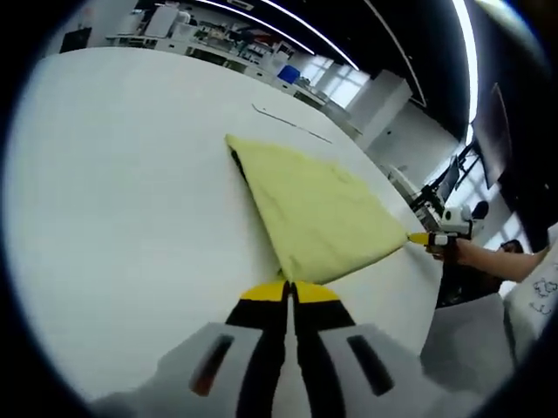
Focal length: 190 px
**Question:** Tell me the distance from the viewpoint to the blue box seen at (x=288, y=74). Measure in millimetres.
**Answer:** It's about 2182mm away.

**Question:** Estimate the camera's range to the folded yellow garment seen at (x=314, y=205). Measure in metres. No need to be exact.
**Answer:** I'd say 0.23m.

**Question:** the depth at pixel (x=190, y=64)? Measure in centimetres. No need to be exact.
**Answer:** 48cm from the camera.

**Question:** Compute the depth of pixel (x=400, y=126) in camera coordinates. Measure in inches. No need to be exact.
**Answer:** It's about 165in away.

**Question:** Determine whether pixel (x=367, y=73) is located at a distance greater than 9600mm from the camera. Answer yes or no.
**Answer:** no

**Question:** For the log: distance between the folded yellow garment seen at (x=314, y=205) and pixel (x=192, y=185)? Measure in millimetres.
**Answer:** Just about 146mm.

